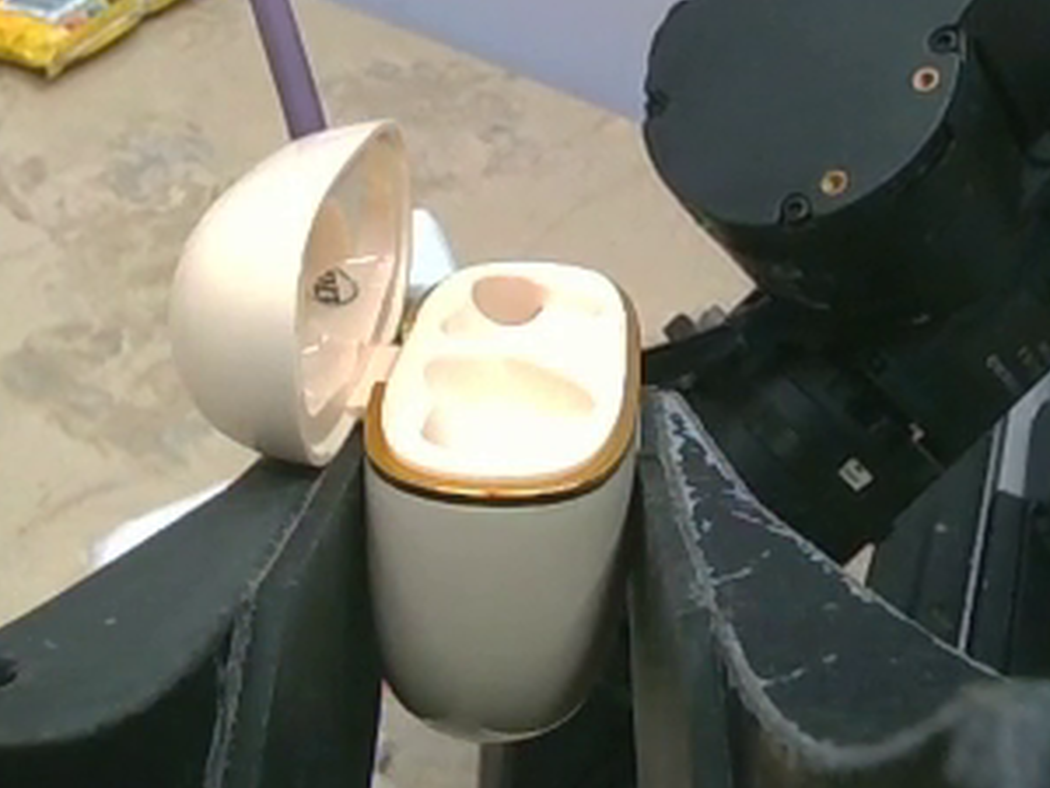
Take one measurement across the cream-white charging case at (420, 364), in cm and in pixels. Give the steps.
True size ≈ 4.9 cm
Endpoints: (277, 156), (607, 635)
Apparent size = √((607 - 277)² + (635 - 156)²) = 582 px
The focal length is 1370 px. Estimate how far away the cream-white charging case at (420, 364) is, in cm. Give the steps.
Depth = focal length × true size / apparent size = 1370 × 4.9 / 582 = 11.5 cm
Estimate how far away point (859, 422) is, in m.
0.273
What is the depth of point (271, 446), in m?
0.112
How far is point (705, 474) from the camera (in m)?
0.119
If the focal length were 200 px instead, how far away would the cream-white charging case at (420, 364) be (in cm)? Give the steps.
Depth = focal length × true size / apparent size = 200 × 4.9 / 582 = 1.7 cm
